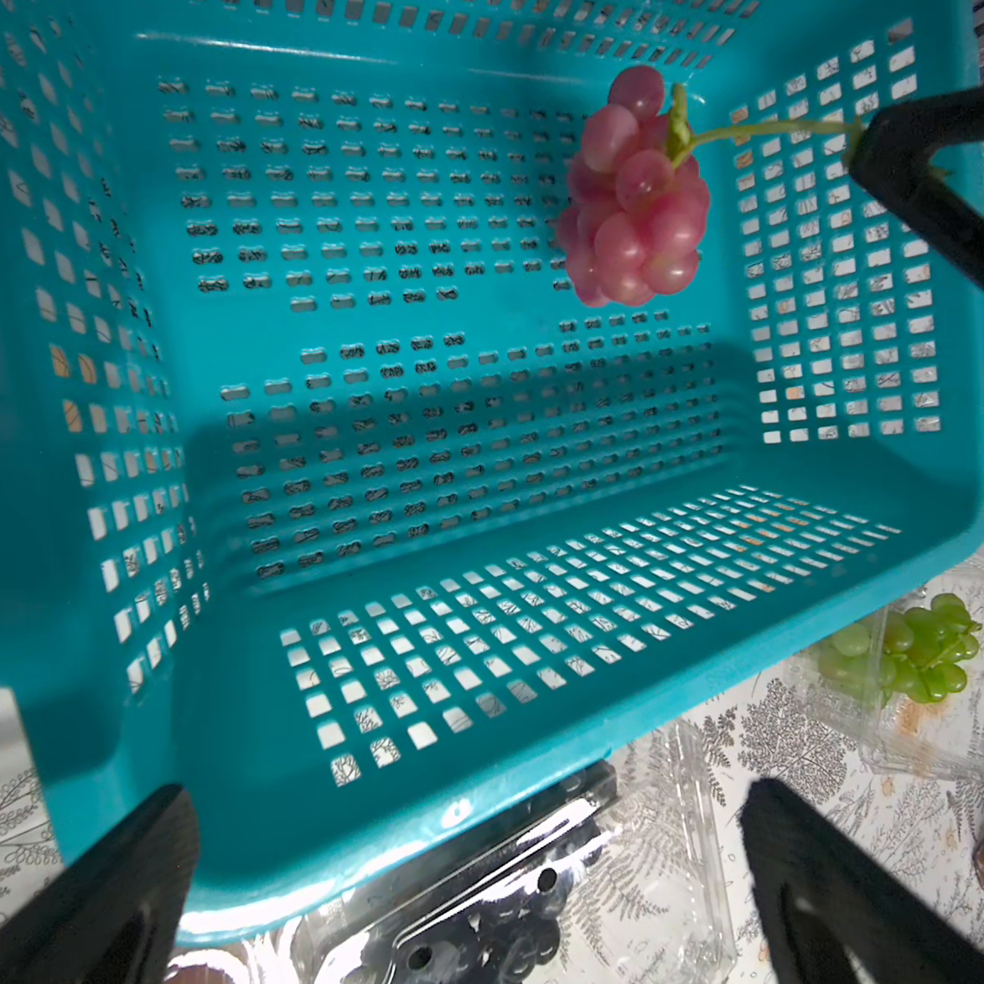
how far ahead along the gripper direction is the teal basket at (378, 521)
No need to be exact.
=> About 5 in.
With respect to the gripper, is the teal basket located on the left or on the right?
=> Left.
